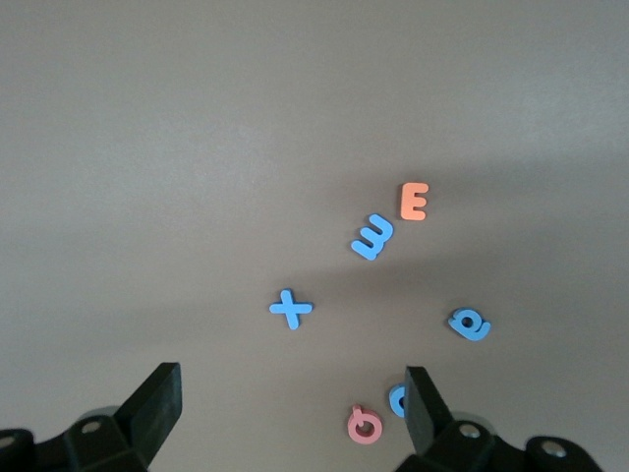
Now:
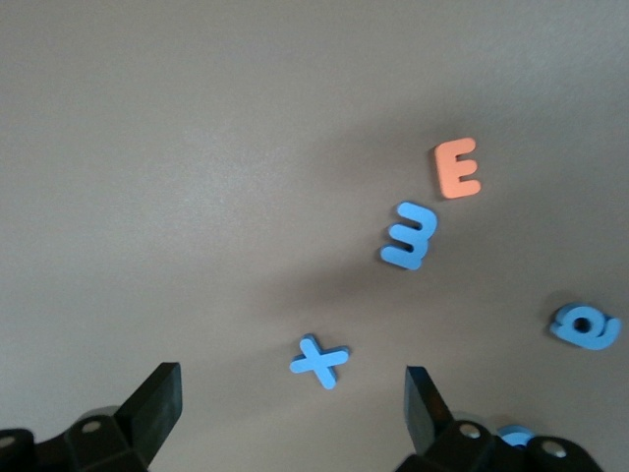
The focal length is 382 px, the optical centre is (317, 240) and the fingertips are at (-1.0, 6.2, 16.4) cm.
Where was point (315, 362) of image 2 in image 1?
[287, 308]
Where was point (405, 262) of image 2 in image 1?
[366, 253]
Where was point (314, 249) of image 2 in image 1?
[306, 231]
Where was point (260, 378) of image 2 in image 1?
[246, 311]
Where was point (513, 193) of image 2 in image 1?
[445, 226]
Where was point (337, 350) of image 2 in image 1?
[305, 303]
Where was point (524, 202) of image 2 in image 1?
[450, 233]
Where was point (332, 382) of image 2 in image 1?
[296, 324]
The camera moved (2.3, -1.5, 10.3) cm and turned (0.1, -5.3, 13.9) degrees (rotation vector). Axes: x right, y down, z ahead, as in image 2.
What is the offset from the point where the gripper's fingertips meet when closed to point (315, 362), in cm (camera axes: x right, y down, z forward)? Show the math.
Match in image 1: (287, 308)
Lens distortion: small
Corrected for the turn = (287, 308) rotated by (-0.1, 5.3, -13.9) degrees = (339, 310)
Shift in y = 310 − 362 = -52 px
Pixels from centre = 310 − 240 = 70 px
Depth = (focal length × move down − pixels from centre × move ahead) / shift = (382 × (-1.5) − 70 × 10.3) / (-52) = (-573 − 721) / (-52) = -1294 / (-52) = 24.9 cm
Right of the camera = (x − centre x) × depth / focal length = (315 − 317) × 24.9 / 382 = -0.1 cm
Down from the camera = (y − centre y) × depth / focal length = (362 − 240) × 24.9 / 382 = 8.0 cm
Offset = (right, down, depth) − fingertips = (-0.1, 8.0, 24.9) − (-1.0, 6.2, 16.4) = (0.9, 1.8, 8.5) cm
If I closed now, would that point be between the fingertips? no
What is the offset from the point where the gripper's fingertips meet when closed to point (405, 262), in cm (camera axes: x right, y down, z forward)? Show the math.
Match in image 1: (366, 253)
Lens distortion: small
Corrected for the turn = (366, 253) rotated by (-0.1, 5.3, -13.9) degrees = (404, 237)
Shift in y = 237 − 262 = -25 px
Pixels from centre = 237 − 240 = -3 px
Depth = (focal length × move down − pixels from centre × move ahead) / shift = (382 × (-1.5) − (-3) × 10.3) / (-25) = (-573 − (-30.9)) / (-25) = -542.1 / (-25) = 21.7 cm
Right of the camera = (x − centre x) × depth / focal length = (405 − 317) × 21.7 / 382 = 5.0 cm
Down from the camera = (y − centre y) × depth / focal length = (262 − 240) × 21.7 / 382 = 1.2 cm
Offset = (right, down, depth) − fingertips = (5.0, 1.2, 21.7) − (-1.0, 6.2, 16.4) = (6.0, -5.0, 5.3) cm
If I closed now, would that point be between the fingertips? no
